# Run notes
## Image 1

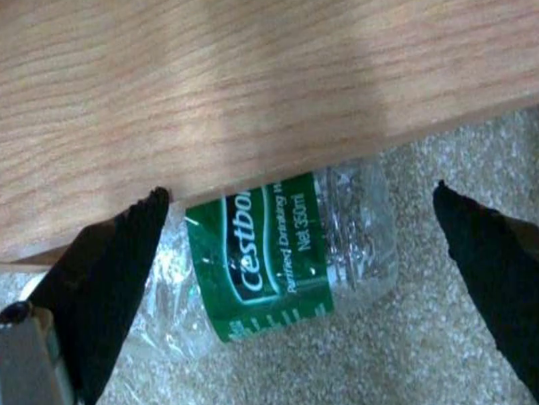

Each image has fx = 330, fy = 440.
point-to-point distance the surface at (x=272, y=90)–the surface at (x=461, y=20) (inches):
2.9
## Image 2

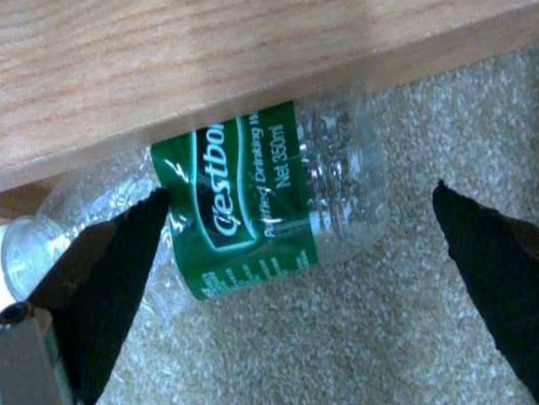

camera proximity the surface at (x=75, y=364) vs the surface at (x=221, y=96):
surface at (x=75, y=364)
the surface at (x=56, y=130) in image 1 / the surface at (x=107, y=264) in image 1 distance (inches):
2.9
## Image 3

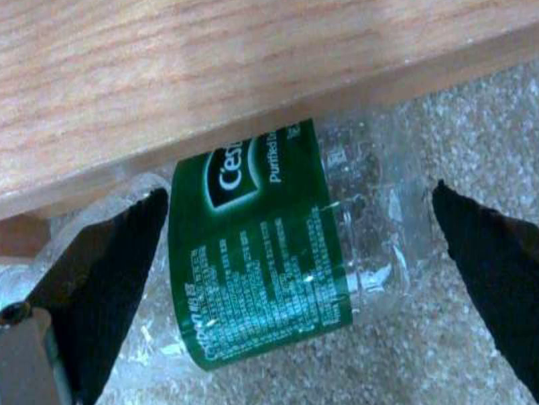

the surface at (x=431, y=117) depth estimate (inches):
6.1
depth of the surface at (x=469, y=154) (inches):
5.9
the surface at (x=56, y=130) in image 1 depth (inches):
5.4
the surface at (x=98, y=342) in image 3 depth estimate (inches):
3.3
